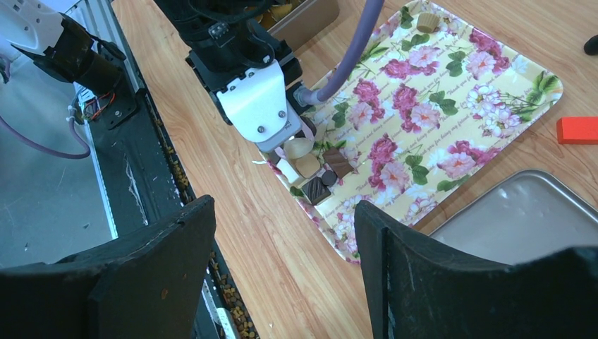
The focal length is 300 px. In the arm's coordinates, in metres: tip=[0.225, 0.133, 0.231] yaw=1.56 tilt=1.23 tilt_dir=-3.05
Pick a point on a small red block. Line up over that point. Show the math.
Small red block: at (576, 127)
Spot straight below the gripper: (344, 244)
Gap right in the image ≈ 0.237 m
Gap up in the image ≈ 0.105 m
Image right, in the arm's axes = (cos(yaw), sin(yaw)) = (cos(1.56), sin(1.56)) = (0.011, 1.000)
Image up, in the arm's axes = (-sin(yaw), cos(yaw)) = (-1.000, 0.011)
Move = gap right × image right + gap up × image up = 0.237 × (0.011, 1.000) + 0.105 × (-1.000, 0.011) = (-0.102, 0.238) m
Goal = tip + move = (0.225, 0.133) + (-0.102, 0.238) = (0.123, 0.371) m
Length of the move = √((-0.102)² + 0.238²) = 0.259 m
Lined up before moving (within 0.02 m)? 0.259 ≥ 0.02, so no
